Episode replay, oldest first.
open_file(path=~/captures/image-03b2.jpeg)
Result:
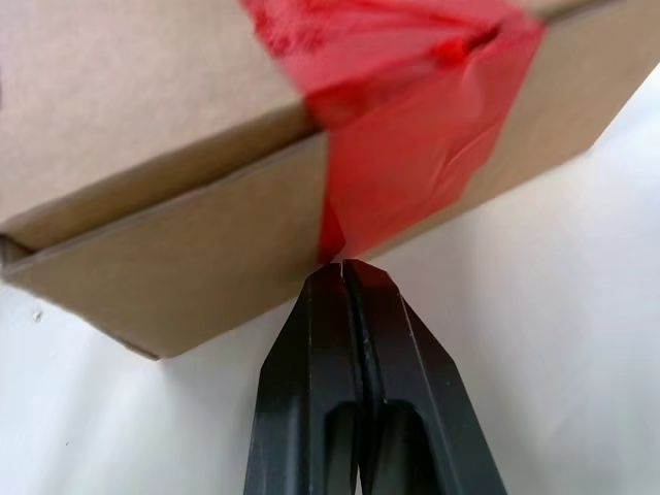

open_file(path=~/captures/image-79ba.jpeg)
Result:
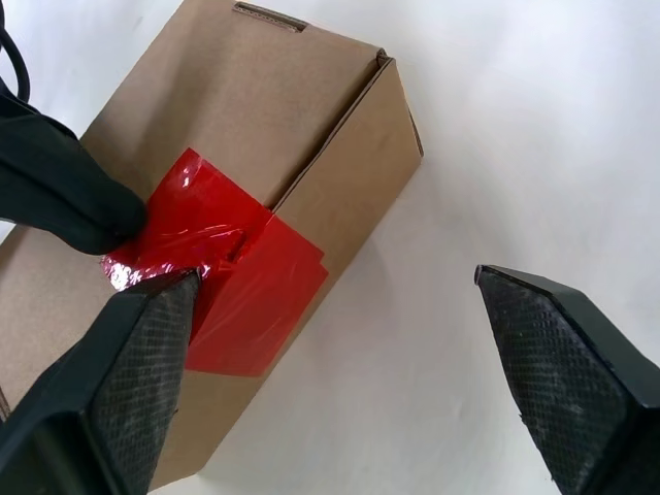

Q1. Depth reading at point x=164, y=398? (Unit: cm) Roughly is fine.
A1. 8 cm

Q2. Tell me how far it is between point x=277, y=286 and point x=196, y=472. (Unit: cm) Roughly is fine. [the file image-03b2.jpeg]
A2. 4 cm

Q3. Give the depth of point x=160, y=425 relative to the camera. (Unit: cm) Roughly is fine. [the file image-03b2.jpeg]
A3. 9 cm

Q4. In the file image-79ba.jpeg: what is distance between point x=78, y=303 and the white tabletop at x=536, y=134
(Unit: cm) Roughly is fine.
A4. 16 cm

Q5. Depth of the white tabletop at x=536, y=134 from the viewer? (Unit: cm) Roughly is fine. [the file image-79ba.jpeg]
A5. 14 cm

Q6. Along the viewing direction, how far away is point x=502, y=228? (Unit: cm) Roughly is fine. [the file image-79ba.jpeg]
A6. 13 cm

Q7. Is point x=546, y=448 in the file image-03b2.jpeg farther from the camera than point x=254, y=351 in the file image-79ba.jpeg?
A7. No

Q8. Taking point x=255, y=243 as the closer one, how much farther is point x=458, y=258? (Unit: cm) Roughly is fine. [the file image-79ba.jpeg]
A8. 3 cm

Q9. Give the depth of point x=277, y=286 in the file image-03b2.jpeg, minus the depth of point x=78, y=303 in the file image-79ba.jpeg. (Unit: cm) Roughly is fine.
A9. -3 cm

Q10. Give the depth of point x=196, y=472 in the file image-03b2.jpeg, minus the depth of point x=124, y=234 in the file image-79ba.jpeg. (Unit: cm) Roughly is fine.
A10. -3 cm

